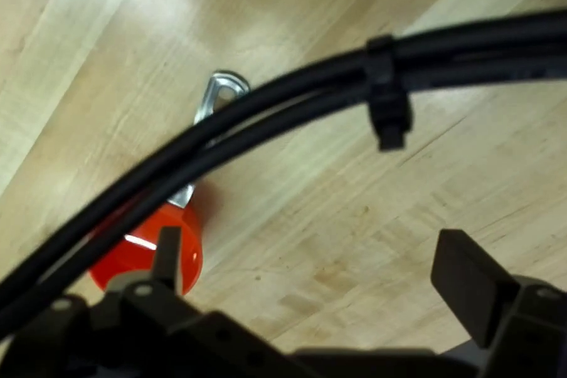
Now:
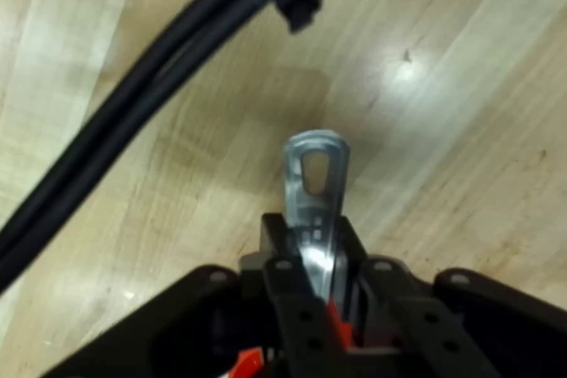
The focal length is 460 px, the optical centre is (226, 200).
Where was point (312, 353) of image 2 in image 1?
on the gripper
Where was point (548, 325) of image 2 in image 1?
on the gripper
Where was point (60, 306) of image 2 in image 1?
[19, 224]
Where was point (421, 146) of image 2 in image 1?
[283, 183]
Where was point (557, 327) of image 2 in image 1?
on the gripper
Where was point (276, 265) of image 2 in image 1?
on the gripper
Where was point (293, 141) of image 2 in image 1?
hidden
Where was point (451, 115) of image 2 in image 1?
[305, 169]
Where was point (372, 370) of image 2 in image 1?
on the gripper
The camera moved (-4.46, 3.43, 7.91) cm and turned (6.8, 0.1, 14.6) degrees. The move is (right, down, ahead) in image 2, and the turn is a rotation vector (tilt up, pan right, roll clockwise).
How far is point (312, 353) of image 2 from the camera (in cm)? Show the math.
Same point in image 1: it moves with the camera, so can't triangulate
Depth by eye ~ 8.7 cm
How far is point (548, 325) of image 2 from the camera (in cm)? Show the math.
Same point in image 1: it moves with the camera, so can't triangulate
Depth by eye ~ 10.2 cm
